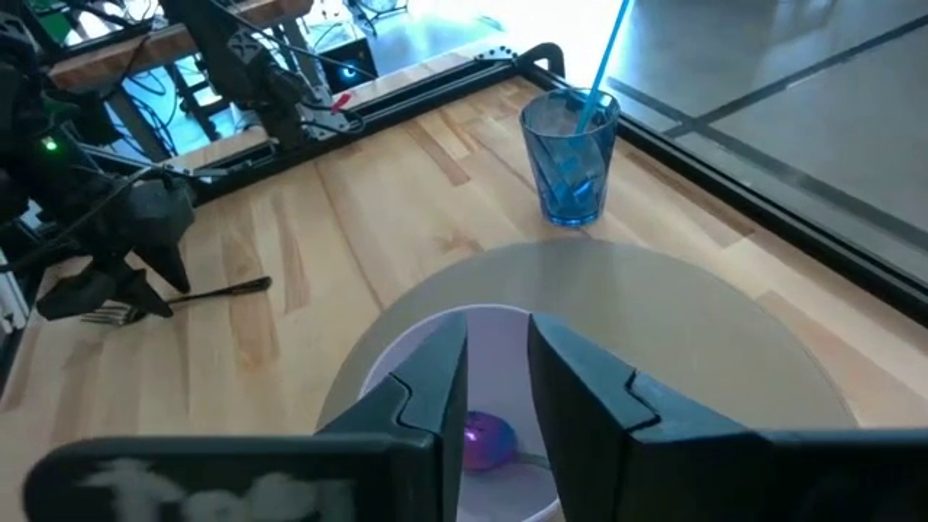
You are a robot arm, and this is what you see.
Would shifting the handle at (x=255, y=284) a little to the left in the picture bring it closer to the blue cup at (x=569, y=152) there?
no
Compared with the blue cup at (x=569, y=152), which side edge of the frame is the handle at (x=255, y=284) farther from, left or right?
right
